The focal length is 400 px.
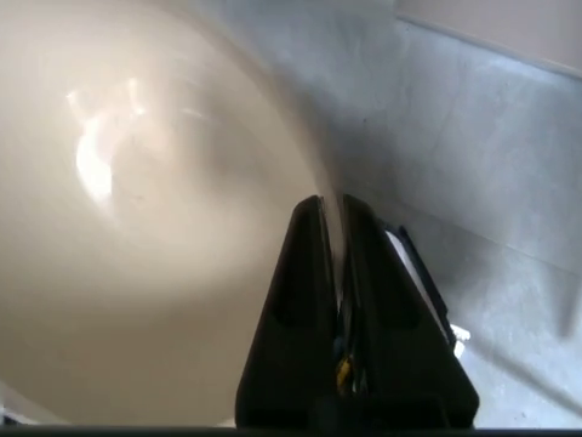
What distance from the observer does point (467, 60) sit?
623 millimetres

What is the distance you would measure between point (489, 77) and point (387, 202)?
0.836 feet

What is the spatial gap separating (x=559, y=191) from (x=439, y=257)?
213mm

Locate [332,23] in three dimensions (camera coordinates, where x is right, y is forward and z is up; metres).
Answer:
(0.070, 0.660, 0.327)

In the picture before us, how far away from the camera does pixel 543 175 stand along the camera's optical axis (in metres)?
0.62

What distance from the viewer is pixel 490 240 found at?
2.120ft

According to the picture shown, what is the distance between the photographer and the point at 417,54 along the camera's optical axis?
638 mm

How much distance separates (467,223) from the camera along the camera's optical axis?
652 millimetres

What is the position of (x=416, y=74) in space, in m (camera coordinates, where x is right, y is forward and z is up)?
(0.206, 0.642, 0.236)

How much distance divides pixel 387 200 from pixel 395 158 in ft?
0.24

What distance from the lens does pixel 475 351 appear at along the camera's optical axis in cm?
67.9

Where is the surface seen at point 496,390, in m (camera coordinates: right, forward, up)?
(0.360, 0.679, -0.301)

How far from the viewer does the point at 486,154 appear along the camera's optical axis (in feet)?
2.08

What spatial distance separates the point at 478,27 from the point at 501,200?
26.9 centimetres

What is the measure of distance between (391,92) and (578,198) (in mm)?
342

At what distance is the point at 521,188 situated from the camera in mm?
627

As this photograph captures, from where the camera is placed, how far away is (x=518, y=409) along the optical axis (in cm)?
67.2

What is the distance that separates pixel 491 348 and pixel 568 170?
12.62 inches
